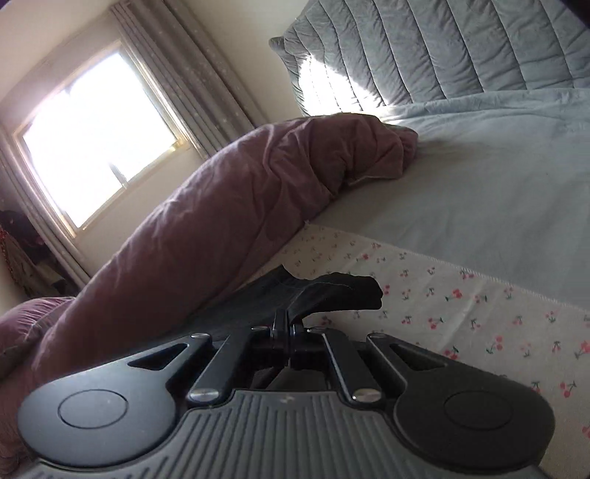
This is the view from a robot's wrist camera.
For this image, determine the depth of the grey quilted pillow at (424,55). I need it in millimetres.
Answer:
539mm
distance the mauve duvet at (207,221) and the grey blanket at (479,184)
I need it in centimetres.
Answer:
46.1cm
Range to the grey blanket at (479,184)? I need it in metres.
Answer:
0.318m
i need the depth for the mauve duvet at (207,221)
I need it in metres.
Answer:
0.491m
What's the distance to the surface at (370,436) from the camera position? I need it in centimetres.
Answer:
4.4cm
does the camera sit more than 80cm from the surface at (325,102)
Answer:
yes
